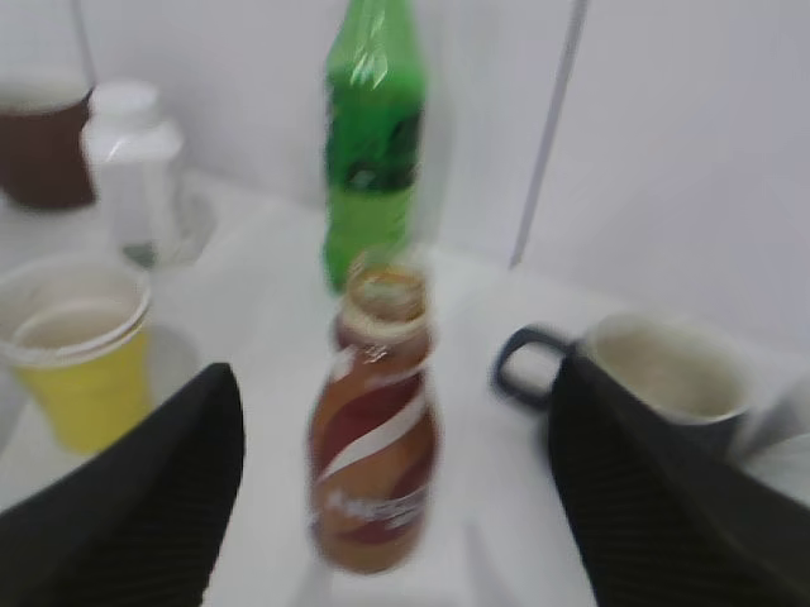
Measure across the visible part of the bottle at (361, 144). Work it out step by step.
True size ≈ 5.3 cm
Edge pixels: (327, 144), (418, 145)
Size in pixels = √((418 − 327)² + (145 − 144)²) = 91 px
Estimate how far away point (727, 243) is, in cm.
40.2
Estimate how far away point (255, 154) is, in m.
0.506
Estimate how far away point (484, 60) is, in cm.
38.9
